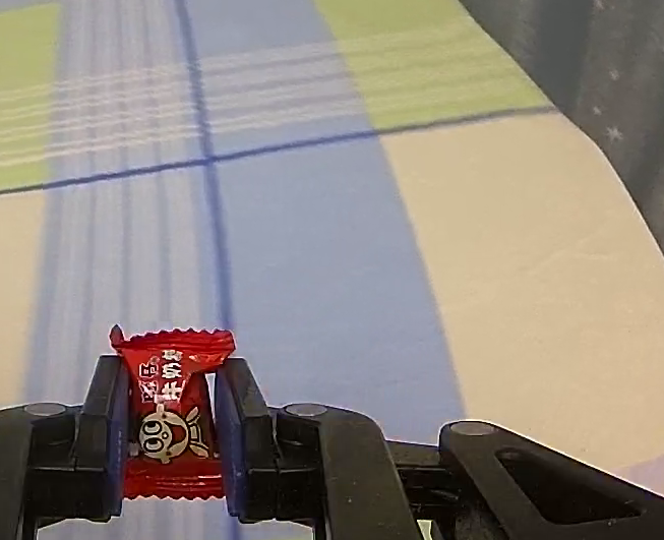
The depth of the point at column 640, row 239 is 29.4 cm.
The vector from the point at column 557, row 442 to the bright red wrapped candy at column 171, row 413 has a length of 14.7 cm.
Looking at the point at column 262, row 77 and the bright red wrapped candy at column 171, row 413, the one further back is the point at column 262, row 77.
